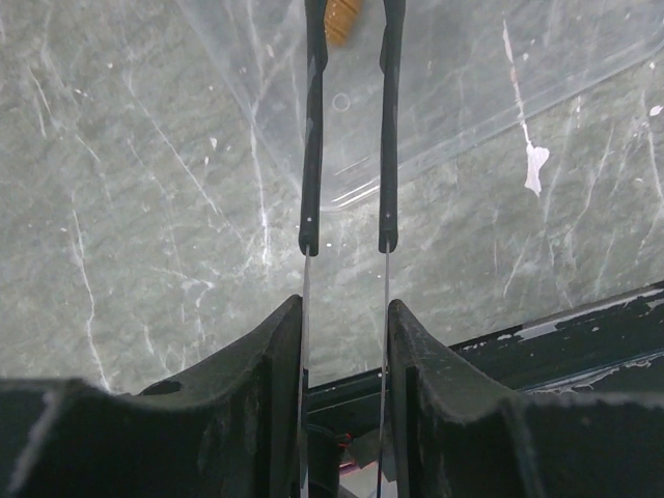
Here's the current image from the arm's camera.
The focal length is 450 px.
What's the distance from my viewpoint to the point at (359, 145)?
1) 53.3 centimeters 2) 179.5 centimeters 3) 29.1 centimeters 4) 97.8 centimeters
3)
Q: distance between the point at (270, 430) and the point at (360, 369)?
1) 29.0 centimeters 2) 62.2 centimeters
1)
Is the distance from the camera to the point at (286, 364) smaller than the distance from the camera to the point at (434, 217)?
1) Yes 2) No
1)
